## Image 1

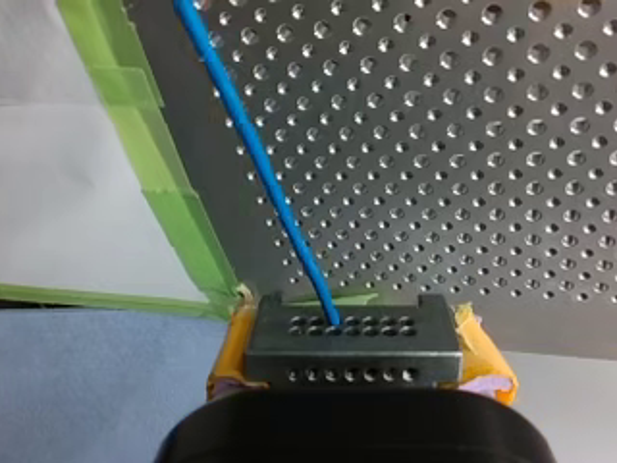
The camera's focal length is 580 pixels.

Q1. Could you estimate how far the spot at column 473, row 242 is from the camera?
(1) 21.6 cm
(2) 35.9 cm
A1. 2

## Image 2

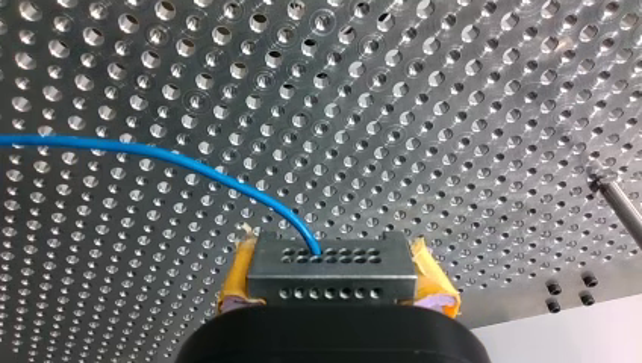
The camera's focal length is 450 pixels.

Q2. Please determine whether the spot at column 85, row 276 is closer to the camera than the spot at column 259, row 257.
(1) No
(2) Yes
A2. 1

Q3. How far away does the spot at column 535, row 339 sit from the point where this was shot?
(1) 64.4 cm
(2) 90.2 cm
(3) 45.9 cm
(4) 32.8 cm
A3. 3

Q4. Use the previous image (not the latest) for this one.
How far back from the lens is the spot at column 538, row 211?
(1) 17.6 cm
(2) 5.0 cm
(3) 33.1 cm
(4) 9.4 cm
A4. 3

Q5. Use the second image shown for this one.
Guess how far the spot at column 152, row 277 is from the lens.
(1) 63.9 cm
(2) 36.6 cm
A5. 2

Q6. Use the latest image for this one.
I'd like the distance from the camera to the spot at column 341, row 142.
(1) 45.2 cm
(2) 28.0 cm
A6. 2

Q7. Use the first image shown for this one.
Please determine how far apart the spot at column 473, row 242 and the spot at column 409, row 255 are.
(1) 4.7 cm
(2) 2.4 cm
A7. 1

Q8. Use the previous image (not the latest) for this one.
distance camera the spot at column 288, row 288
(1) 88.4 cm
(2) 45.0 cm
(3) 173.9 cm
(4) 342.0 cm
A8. 2

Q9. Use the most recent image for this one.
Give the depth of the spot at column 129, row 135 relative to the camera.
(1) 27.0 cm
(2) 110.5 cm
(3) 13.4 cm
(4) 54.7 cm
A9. 1

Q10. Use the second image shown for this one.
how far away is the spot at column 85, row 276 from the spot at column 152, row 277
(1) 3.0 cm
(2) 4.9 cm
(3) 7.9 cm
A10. 2

